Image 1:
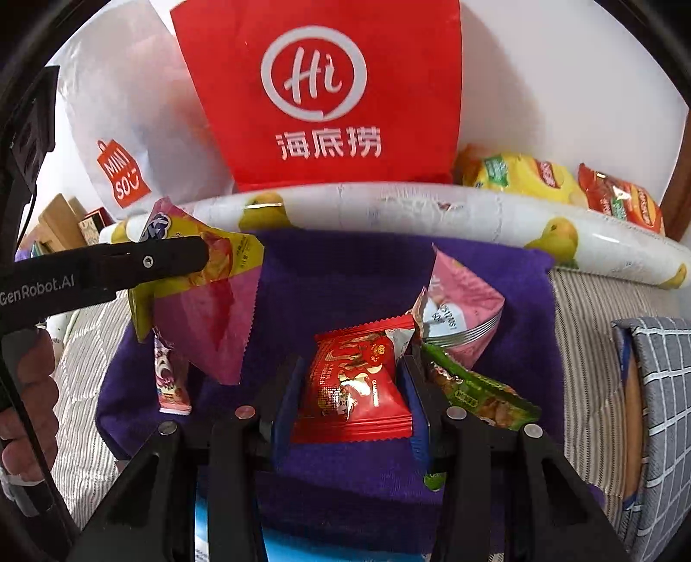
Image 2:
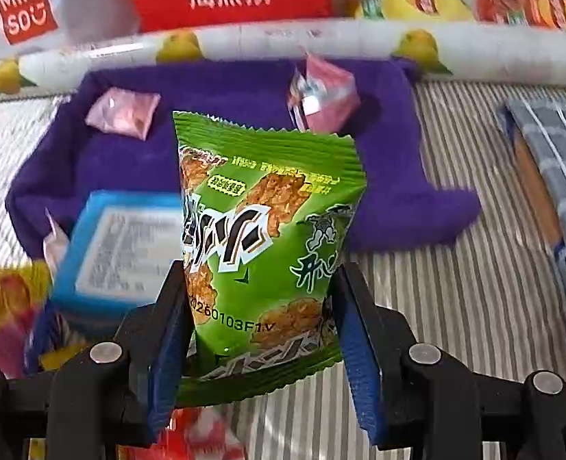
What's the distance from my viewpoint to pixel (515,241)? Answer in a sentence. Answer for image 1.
That's 17.4 cm.

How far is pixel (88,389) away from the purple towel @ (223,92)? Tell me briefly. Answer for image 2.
Best guess: 38.8 cm.

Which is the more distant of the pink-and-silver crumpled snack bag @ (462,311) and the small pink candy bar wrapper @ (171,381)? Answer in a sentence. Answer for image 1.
The small pink candy bar wrapper is deeper.

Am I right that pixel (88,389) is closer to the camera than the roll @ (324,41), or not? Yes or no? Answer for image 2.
yes

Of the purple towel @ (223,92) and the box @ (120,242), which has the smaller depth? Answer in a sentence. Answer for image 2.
The box is closest.

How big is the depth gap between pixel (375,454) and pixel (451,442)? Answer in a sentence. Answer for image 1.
It's 7.3 cm deeper.

